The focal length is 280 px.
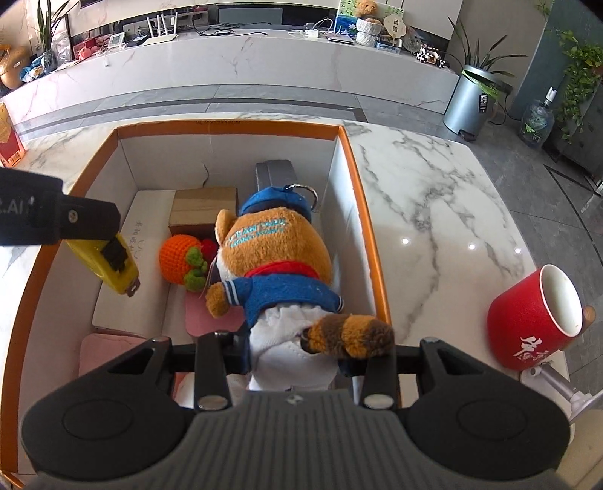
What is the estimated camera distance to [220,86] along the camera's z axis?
1.320 m

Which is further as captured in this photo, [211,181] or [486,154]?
[486,154]

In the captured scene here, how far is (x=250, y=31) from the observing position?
1188 millimetres

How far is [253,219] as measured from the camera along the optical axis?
13.6cm

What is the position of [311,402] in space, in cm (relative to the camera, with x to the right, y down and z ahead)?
(0.3, 3.3, 5.6)

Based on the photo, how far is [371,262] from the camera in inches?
5.82

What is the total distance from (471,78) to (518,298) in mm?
1471

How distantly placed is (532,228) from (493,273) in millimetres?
1103

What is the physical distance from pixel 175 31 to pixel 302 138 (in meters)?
1.642

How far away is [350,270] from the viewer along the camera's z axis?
0.186 m

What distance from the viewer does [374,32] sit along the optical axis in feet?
3.782

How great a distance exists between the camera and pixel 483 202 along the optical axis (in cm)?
37.0

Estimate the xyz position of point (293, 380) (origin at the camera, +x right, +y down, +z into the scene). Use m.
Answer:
(-0.001, 0.043, 0.090)

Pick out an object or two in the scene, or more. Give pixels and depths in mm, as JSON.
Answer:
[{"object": "plush fox", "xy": [274, 264], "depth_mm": 121}, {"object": "white flat case", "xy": [151, 234], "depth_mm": 236}, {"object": "orange box", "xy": [350, 180], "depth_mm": 193}, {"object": "orange knitted ball", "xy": [181, 259], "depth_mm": 202}, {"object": "red mug", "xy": [530, 319], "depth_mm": 182}]

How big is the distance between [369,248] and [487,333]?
21.0cm

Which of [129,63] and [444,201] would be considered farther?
[129,63]

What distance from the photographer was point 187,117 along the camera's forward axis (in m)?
0.415

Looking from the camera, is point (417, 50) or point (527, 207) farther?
point (417, 50)
